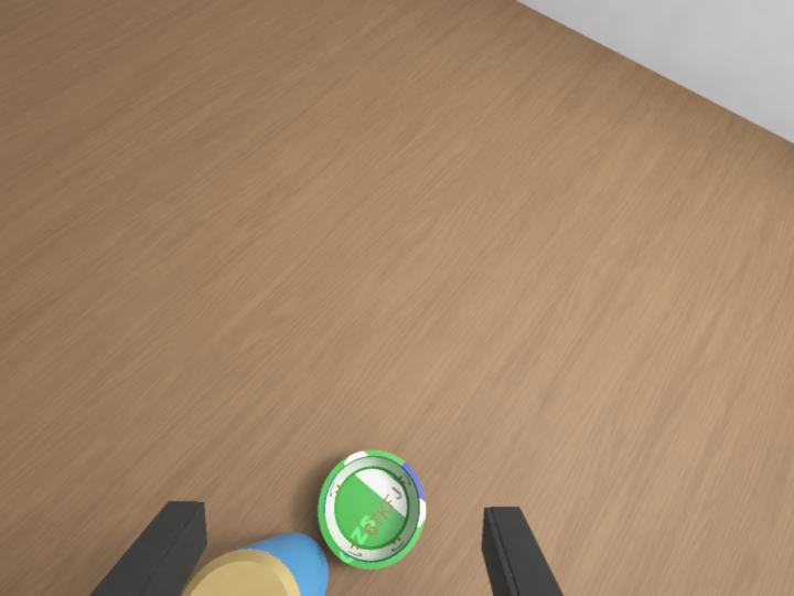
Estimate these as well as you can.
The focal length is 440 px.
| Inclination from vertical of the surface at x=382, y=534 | 90° |
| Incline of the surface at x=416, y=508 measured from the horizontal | 73° |
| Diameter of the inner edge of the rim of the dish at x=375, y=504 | 6.4 centimeters |
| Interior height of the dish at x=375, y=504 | 2.4 centimeters |
